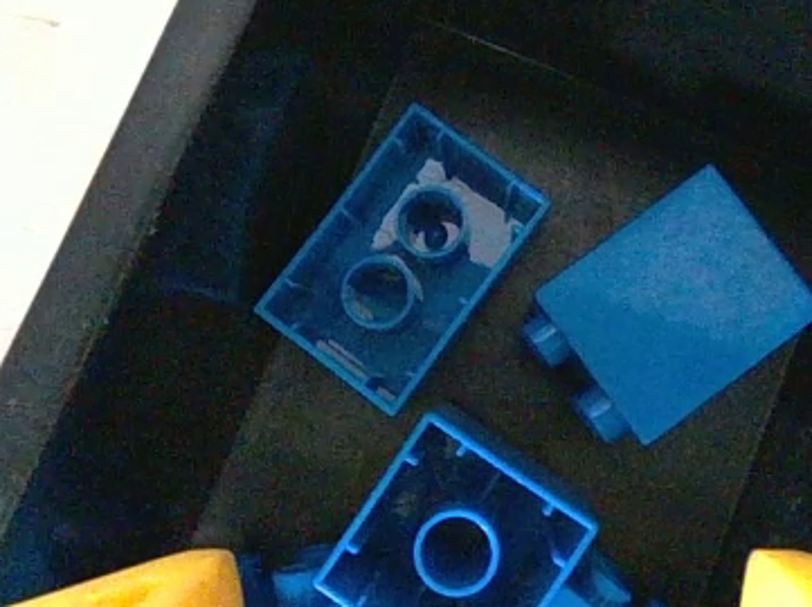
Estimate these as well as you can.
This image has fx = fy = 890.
Query: From this vantage point, how far off is the blue brick @ [430, 223] in inches? Number only.
Result: 6.6
Query: Width of the blue brick @ [430, 223] please. Measure in inches. Number only.
Result: 1.2
